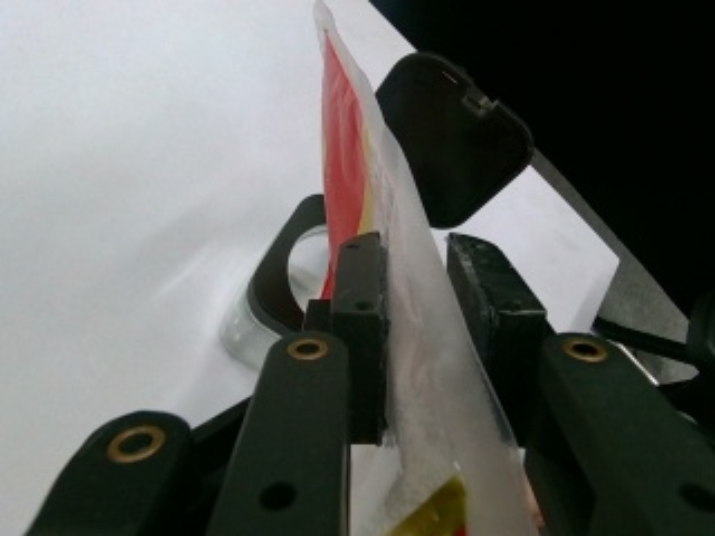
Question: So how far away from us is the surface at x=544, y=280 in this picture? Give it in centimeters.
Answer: About 39.9 centimeters.

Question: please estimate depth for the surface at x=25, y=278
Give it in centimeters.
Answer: About 24.7 centimeters.

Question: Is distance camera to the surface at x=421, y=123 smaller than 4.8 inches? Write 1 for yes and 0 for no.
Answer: 0

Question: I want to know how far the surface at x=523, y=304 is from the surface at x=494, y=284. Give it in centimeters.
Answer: About 0.9 centimeters.

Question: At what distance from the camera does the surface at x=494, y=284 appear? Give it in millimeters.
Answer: About 88 millimeters.

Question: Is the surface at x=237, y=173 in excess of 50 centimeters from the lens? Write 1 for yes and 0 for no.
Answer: 0

